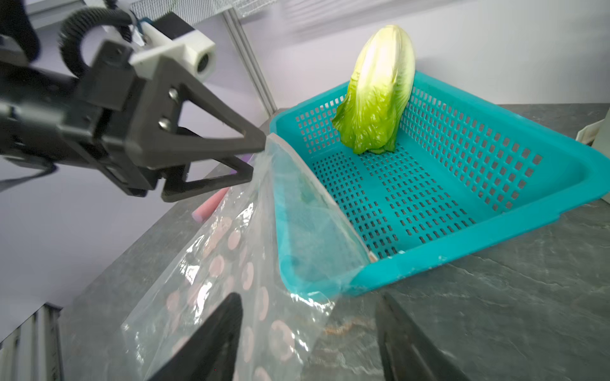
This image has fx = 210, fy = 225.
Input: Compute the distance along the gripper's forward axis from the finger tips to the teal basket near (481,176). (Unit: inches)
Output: 6.9 inches.
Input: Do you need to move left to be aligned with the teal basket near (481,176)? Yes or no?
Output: No.
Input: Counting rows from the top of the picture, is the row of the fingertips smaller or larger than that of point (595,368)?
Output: Smaller.
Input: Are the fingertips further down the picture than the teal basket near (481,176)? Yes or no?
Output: Yes.
